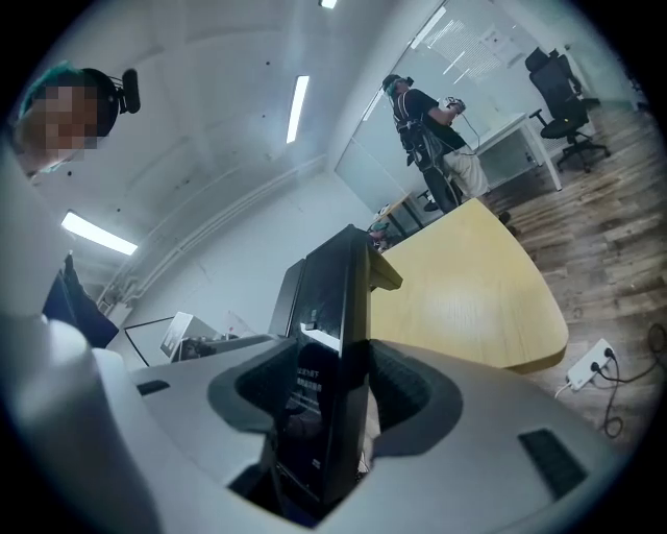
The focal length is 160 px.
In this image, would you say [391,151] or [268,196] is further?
[268,196]

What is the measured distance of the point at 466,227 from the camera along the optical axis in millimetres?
377

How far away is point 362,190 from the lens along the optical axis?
3.623 m

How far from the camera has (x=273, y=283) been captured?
3062mm

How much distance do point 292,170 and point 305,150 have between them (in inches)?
25.96

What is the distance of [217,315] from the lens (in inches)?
102.24

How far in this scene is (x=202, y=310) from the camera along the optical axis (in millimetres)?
2529

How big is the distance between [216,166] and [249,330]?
329.6 cm

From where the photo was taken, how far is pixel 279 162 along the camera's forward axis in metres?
3.078

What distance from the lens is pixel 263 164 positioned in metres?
2.877

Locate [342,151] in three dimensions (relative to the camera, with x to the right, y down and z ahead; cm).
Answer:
(20.9, -261.2, 321.4)

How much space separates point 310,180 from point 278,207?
110.2 centimetres

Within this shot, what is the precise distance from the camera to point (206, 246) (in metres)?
2.821

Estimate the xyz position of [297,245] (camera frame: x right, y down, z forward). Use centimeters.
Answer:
(-77.9, -39.7, 335.8)

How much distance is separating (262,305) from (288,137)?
3.132 meters

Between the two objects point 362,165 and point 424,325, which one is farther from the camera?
point 362,165

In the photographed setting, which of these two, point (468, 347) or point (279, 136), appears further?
point (279, 136)
